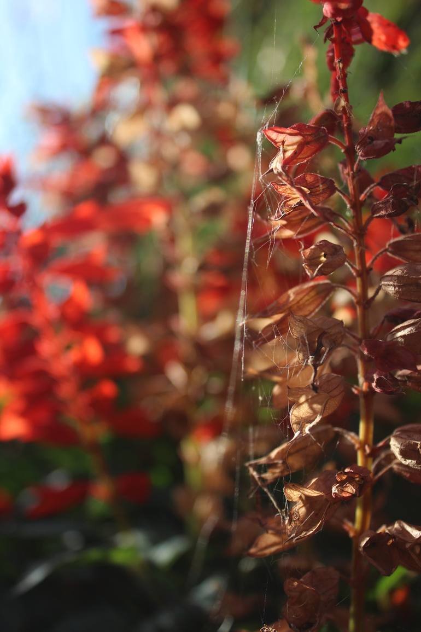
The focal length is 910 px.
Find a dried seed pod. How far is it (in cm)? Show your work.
Location: (295, 453)
Endpoints: (260, 474), (335, 432)
Apparent size = √((335 - 260)² + (474 - 432)²) = 86 px
Actual size ≈ 2.0 cm
Depth = focal length × actual size / apparent size = 910 × 2.0 / 86 = 21.2 cm
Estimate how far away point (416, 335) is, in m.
0.198
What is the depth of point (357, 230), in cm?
20.4
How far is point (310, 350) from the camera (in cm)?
19.6
